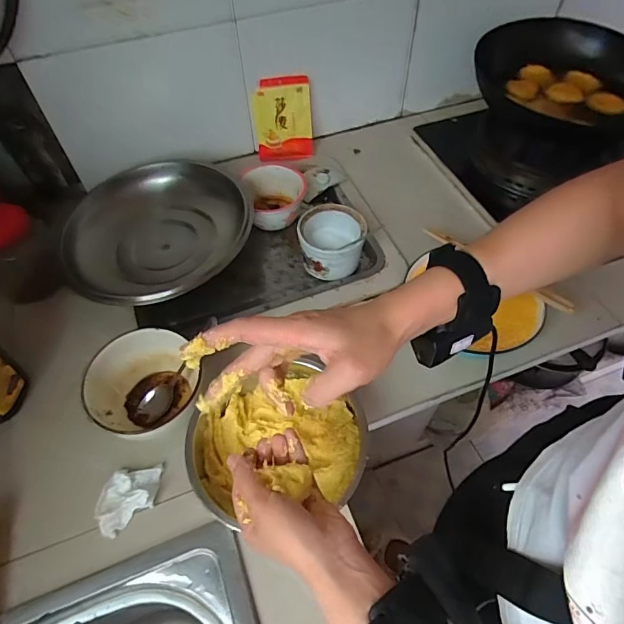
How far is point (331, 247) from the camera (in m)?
0.655
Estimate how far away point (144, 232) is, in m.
0.677
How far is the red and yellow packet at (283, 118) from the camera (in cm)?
83.3
